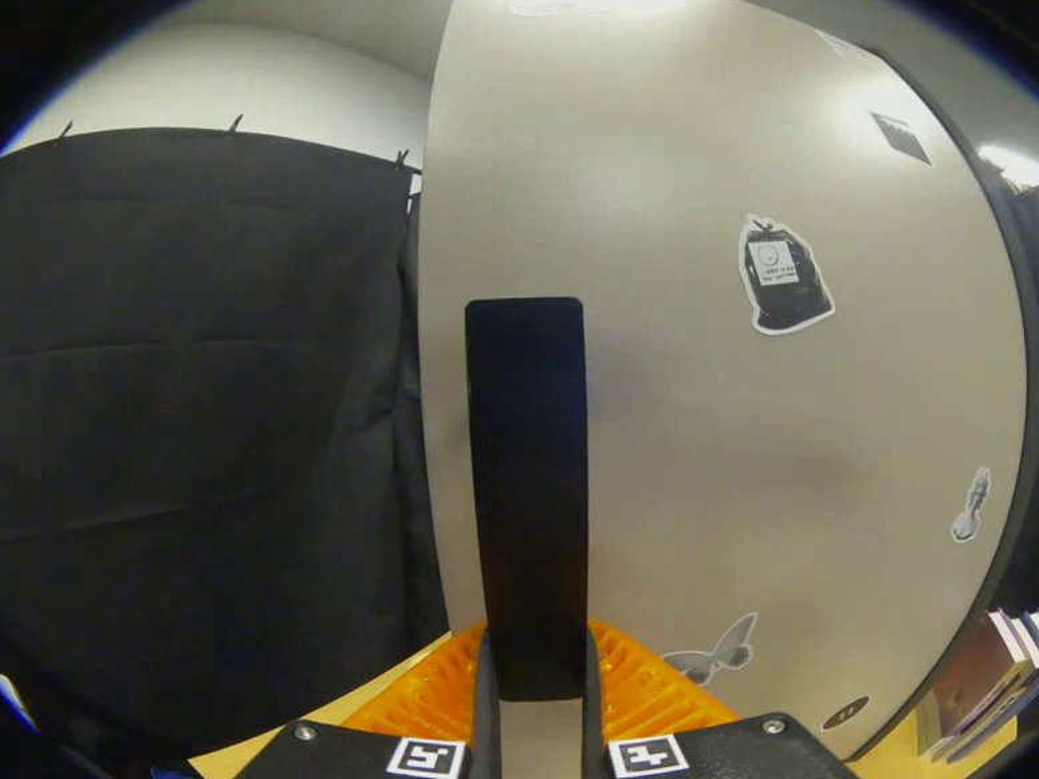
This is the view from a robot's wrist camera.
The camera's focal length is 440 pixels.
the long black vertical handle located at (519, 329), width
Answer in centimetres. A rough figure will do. I'd put it at 3 centimetres.
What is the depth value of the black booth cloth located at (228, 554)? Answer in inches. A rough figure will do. It's about 29 inches away.
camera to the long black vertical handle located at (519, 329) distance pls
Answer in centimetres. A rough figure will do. 10 centimetres or so.
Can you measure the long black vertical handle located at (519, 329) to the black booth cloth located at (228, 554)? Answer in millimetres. Best guess: 973 millimetres.
